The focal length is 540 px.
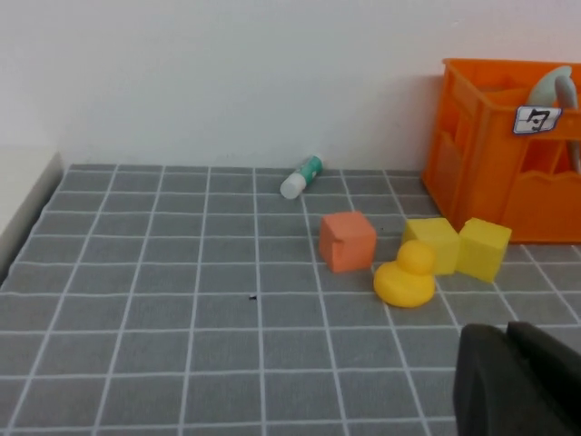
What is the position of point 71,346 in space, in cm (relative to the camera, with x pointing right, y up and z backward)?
(-15.1, -8.7, -37.5)

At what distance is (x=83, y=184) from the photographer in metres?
0.565

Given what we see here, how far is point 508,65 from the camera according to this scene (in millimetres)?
555

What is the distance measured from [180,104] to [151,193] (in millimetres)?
101

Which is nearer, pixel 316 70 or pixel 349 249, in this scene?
pixel 349 249

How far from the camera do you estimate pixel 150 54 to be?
54.4 cm

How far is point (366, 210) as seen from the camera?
1.795 ft

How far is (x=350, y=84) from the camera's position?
1.879 ft

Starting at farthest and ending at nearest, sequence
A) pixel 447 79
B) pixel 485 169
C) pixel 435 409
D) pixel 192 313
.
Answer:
1. pixel 447 79
2. pixel 485 169
3. pixel 192 313
4. pixel 435 409

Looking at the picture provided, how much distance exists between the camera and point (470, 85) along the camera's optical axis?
0.481 meters

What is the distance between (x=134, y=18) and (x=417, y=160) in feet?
1.096

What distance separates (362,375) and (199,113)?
0.341 meters

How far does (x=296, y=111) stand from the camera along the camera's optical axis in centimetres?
58.6

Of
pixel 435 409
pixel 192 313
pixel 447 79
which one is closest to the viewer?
pixel 435 409

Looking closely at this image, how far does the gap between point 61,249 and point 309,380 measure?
249mm

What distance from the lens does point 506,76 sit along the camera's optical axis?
0.559 meters

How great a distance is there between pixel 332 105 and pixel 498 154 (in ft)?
0.630

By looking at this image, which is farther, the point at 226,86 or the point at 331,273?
the point at 226,86

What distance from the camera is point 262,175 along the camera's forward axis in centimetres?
60.2

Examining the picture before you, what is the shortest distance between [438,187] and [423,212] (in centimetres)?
3.3

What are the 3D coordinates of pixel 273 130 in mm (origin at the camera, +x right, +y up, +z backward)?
(-20, 99, -596)

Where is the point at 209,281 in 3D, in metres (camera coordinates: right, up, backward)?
(-0.067, -0.050, -0.441)
